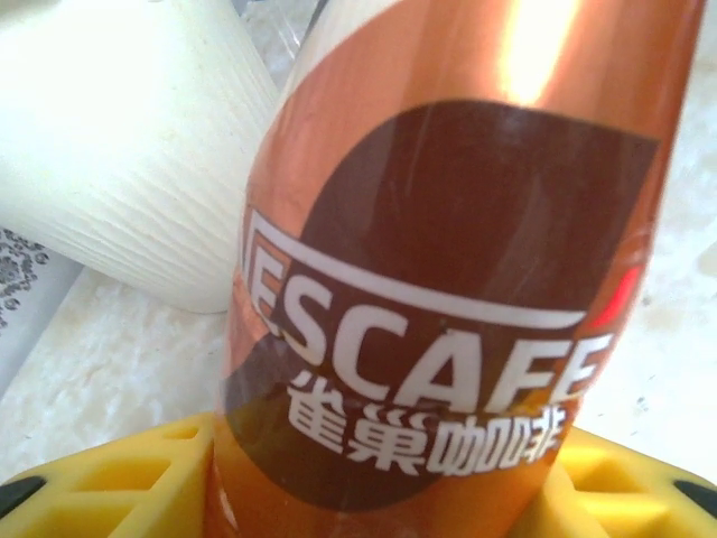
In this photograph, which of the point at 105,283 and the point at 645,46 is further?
the point at 105,283

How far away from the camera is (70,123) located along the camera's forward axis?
221 millimetres

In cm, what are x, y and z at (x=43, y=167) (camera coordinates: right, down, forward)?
(-16.5, -5.6, 23.4)

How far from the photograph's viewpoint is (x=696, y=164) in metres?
0.34

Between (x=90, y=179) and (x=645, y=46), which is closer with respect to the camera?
(x=645, y=46)

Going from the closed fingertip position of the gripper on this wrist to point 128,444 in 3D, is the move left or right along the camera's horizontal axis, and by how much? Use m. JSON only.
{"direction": "left", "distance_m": 0.039}

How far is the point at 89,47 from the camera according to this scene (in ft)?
0.68

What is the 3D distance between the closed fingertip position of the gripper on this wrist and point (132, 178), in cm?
23.1

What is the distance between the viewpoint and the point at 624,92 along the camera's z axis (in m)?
0.04

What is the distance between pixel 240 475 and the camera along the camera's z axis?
0.07m

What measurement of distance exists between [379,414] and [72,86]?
23.4 cm

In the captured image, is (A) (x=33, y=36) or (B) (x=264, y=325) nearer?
(B) (x=264, y=325)

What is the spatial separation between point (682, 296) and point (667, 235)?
0.159ft

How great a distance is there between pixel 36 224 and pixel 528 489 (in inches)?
12.38

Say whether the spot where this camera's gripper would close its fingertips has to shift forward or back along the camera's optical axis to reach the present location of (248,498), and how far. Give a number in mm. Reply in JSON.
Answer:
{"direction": "back", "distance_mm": 29}

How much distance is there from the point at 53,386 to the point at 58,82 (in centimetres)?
39.0

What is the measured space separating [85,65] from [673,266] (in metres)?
0.38

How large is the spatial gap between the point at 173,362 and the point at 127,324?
0.09m

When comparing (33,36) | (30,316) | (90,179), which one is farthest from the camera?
(30,316)

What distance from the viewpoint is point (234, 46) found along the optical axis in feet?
0.97

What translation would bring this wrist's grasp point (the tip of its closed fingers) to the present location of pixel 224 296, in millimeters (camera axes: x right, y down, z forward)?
(-115, -13, 305)

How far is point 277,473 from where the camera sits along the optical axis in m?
0.06

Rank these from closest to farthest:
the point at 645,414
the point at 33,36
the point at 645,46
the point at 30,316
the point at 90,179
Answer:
the point at 645,46 → the point at 33,36 → the point at 90,179 → the point at 645,414 → the point at 30,316

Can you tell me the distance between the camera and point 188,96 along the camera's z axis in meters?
0.26

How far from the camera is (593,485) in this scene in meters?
0.07

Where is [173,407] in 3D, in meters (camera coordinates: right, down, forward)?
(-0.165, 0.125, 0.407)

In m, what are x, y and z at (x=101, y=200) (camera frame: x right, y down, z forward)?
(-0.151, -0.044, 0.264)
